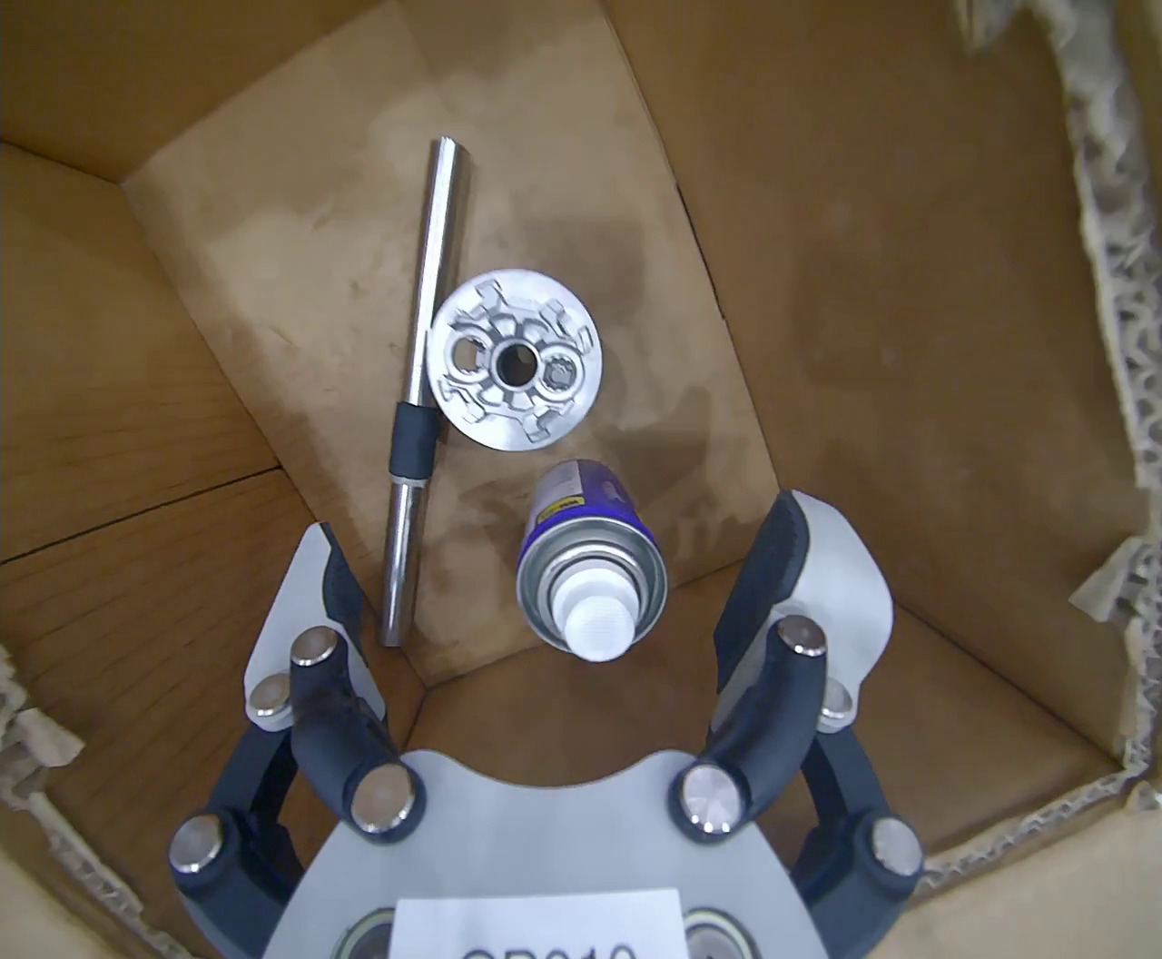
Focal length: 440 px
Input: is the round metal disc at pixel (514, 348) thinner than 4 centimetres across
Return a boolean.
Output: False
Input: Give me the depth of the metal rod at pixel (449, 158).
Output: 17.0 centimetres.
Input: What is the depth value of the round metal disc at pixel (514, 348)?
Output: 15.4 centimetres.
